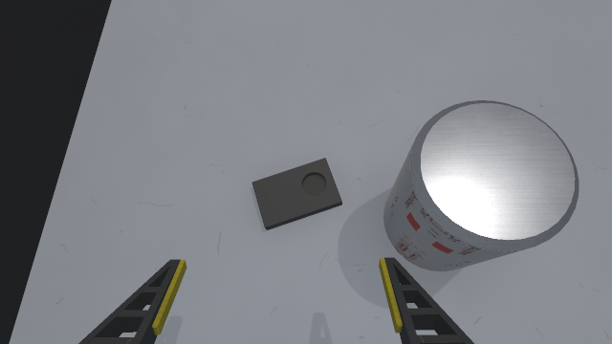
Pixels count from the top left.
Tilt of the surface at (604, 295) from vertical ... 90 degrees
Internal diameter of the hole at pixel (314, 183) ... 1.9 cm
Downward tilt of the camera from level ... 69 degrees
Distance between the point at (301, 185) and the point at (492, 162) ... 14.2 cm
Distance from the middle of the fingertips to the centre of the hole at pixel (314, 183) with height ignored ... 6.9 cm
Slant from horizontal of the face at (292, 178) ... 0 degrees
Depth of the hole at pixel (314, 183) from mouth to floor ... 0.6 cm
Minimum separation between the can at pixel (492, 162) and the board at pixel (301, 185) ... 3.1 cm
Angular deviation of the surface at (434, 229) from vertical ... 0 degrees
